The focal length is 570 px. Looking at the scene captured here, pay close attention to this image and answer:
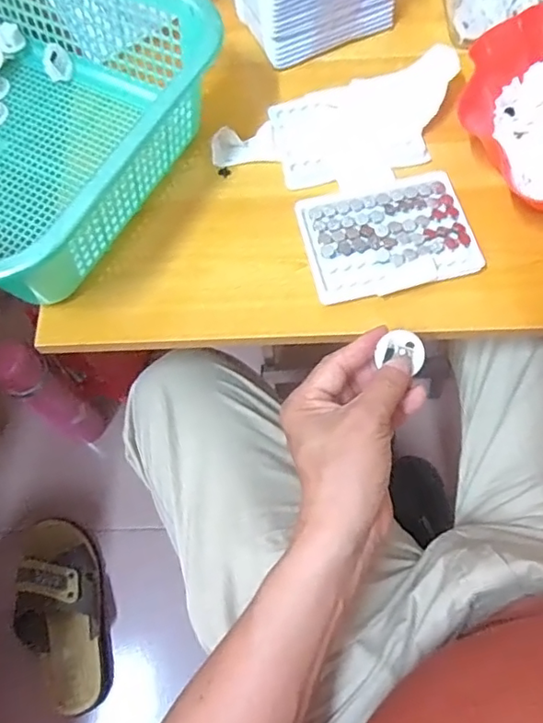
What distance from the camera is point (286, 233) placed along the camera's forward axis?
47.6 centimetres

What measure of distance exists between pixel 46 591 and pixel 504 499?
648mm

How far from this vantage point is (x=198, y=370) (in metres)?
0.535

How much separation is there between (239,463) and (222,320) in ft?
0.404

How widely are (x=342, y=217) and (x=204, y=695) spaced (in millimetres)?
354

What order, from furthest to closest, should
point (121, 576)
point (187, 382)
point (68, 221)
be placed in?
point (121, 576), point (187, 382), point (68, 221)

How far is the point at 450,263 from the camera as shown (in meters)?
0.449

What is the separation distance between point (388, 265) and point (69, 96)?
36.3 cm

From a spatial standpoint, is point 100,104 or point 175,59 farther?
point 100,104

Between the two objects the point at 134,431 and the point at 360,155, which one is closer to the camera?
the point at 360,155

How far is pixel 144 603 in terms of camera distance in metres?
0.881

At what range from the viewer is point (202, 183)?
509 mm

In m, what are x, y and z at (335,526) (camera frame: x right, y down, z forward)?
(0.036, 0.093, 0.319)

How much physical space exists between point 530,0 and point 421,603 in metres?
0.554

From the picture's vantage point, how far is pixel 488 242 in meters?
0.476

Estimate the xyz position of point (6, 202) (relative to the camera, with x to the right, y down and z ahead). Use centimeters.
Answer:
(-24.2, -14.5, 52.1)

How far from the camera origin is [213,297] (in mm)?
464

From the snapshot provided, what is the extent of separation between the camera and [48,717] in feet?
2.630

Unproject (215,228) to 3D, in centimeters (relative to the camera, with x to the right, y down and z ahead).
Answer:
(-4.8, -11.4, 48.9)

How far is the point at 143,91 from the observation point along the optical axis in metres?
0.548

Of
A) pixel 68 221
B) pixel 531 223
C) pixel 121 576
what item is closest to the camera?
pixel 68 221

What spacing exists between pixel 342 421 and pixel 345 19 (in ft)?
1.355
